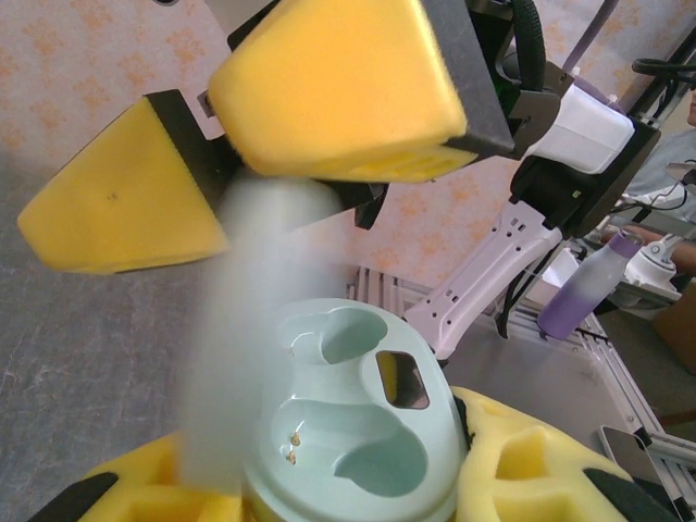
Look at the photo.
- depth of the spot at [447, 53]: 2.7 in
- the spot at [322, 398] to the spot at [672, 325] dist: 140.4 in
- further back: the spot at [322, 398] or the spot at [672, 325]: the spot at [672, 325]
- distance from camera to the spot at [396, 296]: 31.9 in
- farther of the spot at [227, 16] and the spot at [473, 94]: the spot at [227, 16]
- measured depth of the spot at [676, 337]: 110.2 in
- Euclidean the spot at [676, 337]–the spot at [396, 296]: 115.3 in
